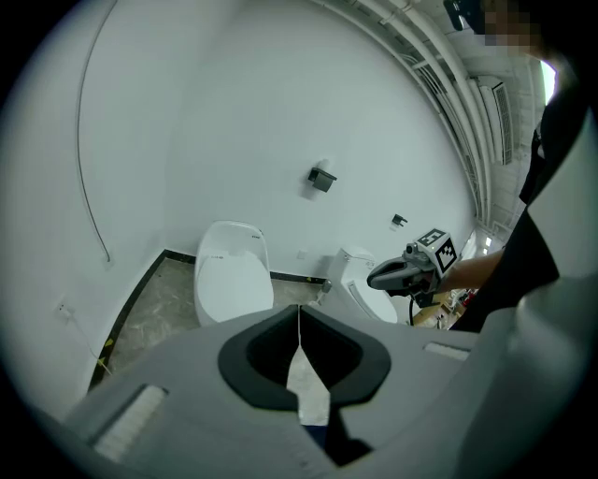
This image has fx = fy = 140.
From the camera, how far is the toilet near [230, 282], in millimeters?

647

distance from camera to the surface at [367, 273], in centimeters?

130.4

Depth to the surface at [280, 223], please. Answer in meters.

1.192

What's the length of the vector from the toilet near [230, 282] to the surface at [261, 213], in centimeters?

62.4

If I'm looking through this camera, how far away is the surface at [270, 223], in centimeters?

116.8

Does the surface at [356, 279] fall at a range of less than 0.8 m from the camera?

No.

